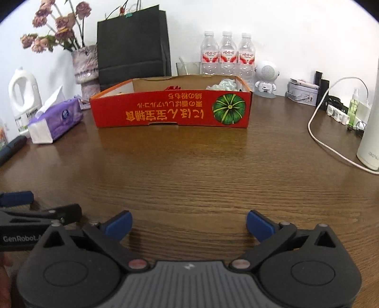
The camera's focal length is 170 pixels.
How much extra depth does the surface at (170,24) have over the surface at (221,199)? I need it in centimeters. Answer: 28.9 centimetres
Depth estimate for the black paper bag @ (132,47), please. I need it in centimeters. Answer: 45.0 centimetres
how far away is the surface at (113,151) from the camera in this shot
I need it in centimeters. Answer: 26.4 centimetres
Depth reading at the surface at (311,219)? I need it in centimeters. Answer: 14.6 centimetres
